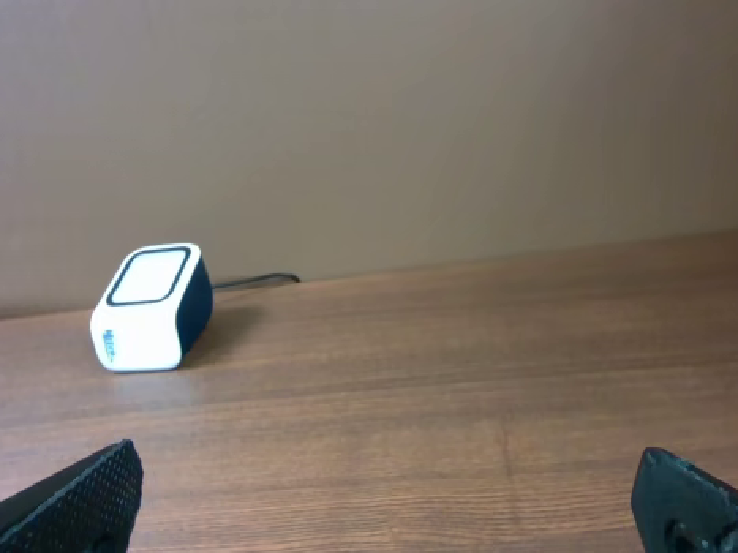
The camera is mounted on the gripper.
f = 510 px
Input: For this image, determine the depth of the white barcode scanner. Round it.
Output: 48 centimetres or so.
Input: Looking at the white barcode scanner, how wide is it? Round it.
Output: 11 centimetres
